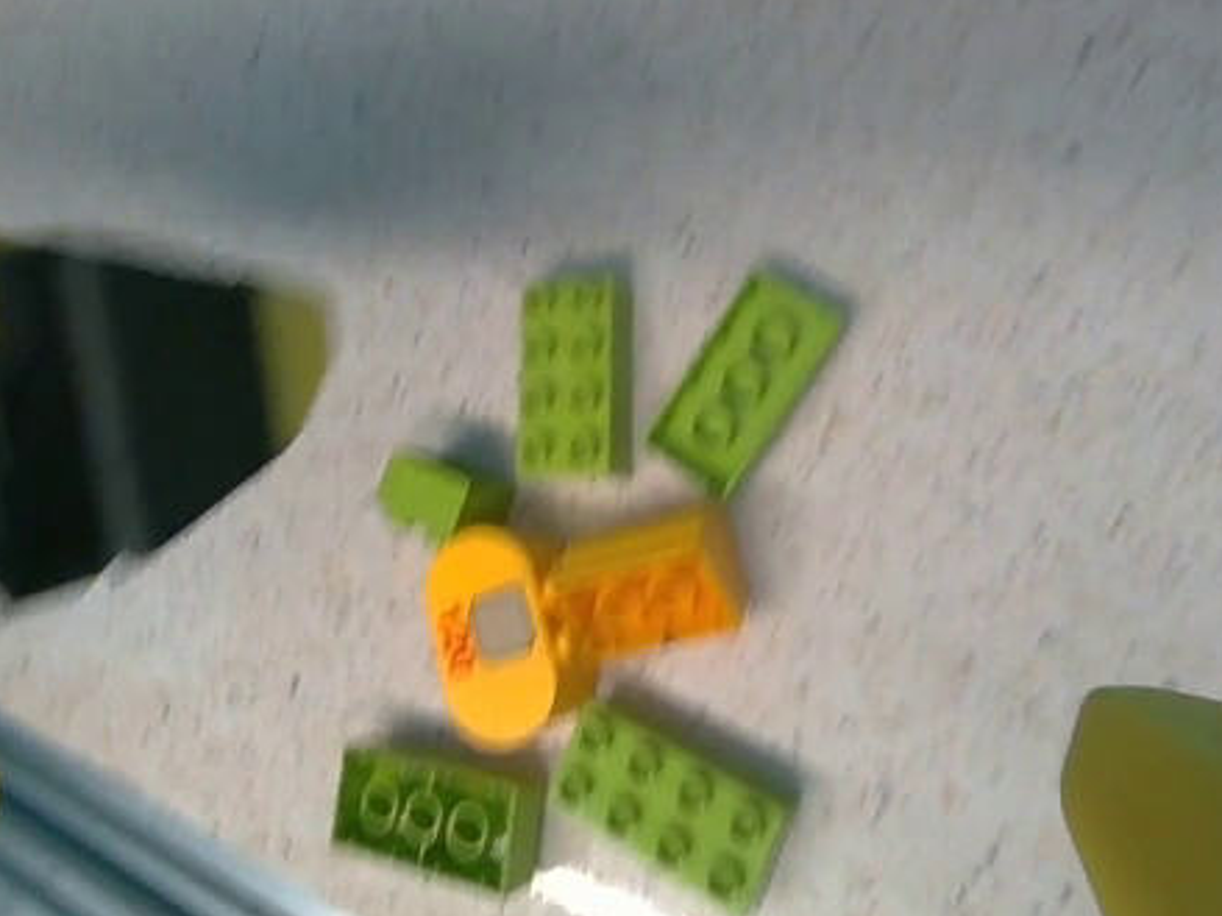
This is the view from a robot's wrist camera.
> How long is the lime green brick at [661, 797]? Report lengths in inches.
Maybe 2.5 in.
> is the lime green brick at [661, 797] thinner than 2 in across
yes
